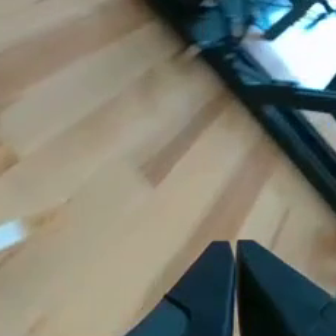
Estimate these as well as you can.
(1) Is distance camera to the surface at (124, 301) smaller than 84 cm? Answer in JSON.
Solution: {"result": true}
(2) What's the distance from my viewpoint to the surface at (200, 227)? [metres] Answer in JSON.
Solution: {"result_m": 0.43}
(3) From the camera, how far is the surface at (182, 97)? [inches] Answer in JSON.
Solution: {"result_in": 20}
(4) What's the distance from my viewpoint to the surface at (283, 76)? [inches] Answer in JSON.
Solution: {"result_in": 26}
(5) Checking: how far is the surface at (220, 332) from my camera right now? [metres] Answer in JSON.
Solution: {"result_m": 0.06}
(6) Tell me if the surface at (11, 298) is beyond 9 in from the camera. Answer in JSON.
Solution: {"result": true}
